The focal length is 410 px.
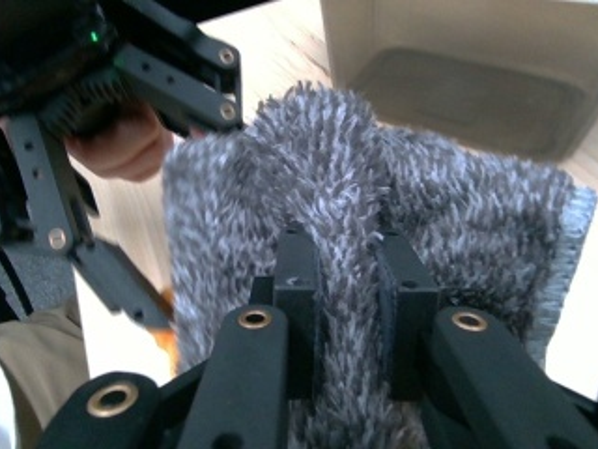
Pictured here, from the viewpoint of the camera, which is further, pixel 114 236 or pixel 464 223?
pixel 114 236

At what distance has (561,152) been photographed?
290 mm

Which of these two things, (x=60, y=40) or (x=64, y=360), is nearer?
(x=60, y=40)

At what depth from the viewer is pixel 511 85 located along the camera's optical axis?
0.265m

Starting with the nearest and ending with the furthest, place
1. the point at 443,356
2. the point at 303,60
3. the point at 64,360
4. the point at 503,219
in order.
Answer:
the point at 443,356 → the point at 503,219 → the point at 64,360 → the point at 303,60

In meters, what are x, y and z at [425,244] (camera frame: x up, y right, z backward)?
(-0.005, 0.031, -0.098)

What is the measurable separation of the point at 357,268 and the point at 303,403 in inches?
1.16

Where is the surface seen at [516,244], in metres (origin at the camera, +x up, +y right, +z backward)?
(-0.005, 0.051, -0.095)

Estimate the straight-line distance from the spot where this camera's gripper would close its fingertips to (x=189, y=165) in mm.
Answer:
45

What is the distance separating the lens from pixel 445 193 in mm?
96

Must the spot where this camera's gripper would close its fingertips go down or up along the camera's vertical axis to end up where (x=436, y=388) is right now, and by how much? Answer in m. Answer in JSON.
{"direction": "down", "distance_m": 0.021}

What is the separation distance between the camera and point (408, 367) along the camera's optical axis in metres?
0.077

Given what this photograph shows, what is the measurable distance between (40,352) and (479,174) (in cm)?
36.1

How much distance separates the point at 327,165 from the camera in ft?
0.319

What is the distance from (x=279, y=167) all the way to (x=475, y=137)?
0.829ft

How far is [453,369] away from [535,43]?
0.809 feet

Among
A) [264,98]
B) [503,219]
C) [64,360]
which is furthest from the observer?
[264,98]

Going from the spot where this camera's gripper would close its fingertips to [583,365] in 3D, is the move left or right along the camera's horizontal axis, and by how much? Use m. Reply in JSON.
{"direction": "right", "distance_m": 0.137}

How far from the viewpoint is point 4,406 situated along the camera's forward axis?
290mm

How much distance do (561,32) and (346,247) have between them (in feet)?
0.740

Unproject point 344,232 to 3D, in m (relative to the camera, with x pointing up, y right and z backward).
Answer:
(-0.002, 0.010, -0.088)

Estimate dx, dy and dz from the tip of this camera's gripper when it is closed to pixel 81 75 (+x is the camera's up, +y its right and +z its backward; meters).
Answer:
(0.061, -0.087, -0.034)

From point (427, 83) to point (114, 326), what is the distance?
0.268 meters

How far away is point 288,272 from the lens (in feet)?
0.255

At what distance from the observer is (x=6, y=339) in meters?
0.331

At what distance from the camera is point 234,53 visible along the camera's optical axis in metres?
0.152

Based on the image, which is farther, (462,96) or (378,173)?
(462,96)
